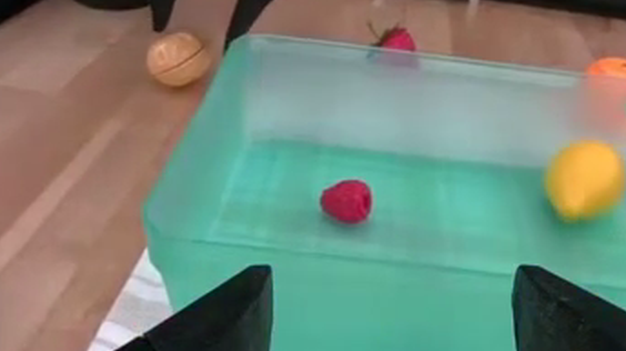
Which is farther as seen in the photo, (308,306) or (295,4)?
(295,4)

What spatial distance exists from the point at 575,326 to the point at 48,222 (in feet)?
0.946

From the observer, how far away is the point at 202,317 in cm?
8.2

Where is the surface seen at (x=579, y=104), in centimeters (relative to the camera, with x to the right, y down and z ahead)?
(16.4, -4.4, 35.6)

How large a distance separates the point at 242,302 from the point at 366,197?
0.226 metres

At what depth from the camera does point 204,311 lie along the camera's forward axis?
0.085 meters

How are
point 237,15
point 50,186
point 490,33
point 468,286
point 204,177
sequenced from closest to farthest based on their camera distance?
point 468,286
point 204,177
point 50,186
point 237,15
point 490,33

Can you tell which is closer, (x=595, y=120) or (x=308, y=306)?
(x=308, y=306)

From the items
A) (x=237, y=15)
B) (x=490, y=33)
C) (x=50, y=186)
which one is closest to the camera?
(x=50, y=186)

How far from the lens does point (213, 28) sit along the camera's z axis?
538 mm

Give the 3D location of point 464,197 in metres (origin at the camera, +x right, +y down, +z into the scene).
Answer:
(0.092, 0.013, 0.350)

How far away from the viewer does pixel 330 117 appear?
37.4cm

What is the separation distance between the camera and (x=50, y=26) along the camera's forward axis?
0.511 metres

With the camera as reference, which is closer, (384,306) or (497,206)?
(384,306)

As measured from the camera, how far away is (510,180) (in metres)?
0.368

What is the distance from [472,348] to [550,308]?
0.490 ft

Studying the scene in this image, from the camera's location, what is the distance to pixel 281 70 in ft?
1.177

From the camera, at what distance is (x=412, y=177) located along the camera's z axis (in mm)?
364

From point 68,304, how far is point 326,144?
18.5 centimetres

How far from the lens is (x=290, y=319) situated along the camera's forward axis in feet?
0.736

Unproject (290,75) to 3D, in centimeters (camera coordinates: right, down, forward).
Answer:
(-1.3, -6.0, 36.0)

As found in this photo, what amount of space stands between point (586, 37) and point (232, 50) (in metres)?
0.438

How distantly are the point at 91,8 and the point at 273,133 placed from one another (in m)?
0.279
